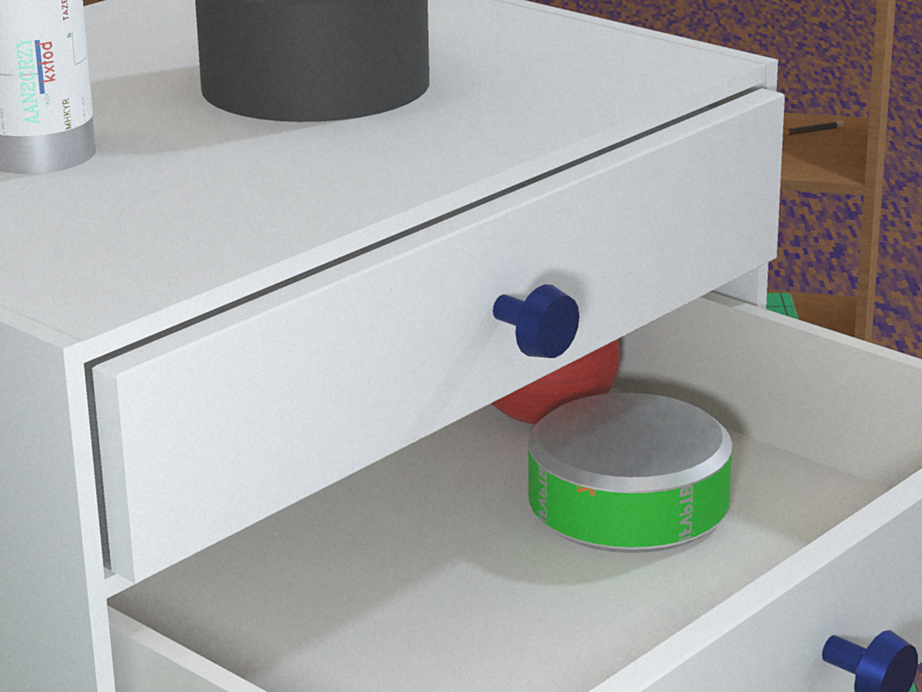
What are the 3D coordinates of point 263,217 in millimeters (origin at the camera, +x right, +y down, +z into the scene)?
(-70, -45, 778)

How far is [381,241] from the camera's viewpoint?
97.6 cm

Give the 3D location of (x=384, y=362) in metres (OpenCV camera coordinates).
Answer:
(-0.027, 0.006, 0.777)

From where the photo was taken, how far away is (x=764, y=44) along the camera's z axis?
15.134ft

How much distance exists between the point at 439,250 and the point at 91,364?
0.165 m

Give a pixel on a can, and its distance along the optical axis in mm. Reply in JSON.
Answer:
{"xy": [629, 472], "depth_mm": 884}

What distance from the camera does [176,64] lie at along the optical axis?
94.1 centimetres

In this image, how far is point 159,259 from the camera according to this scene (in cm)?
74.4

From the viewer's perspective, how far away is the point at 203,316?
905mm

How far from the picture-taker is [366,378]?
2.535ft

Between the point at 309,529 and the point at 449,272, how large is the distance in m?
0.173

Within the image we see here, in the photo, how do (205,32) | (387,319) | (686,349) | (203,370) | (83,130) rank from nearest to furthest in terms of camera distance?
(203,370)
(387,319)
(83,130)
(205,32)
(686,349)

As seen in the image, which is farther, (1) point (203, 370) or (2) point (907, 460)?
(2) point (907, 460)

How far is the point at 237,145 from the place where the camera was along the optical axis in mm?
847

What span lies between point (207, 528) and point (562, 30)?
0.344m

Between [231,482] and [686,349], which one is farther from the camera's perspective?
[686,349]

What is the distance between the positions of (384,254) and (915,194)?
3.156 m

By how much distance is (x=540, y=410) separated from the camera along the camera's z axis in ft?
3.195
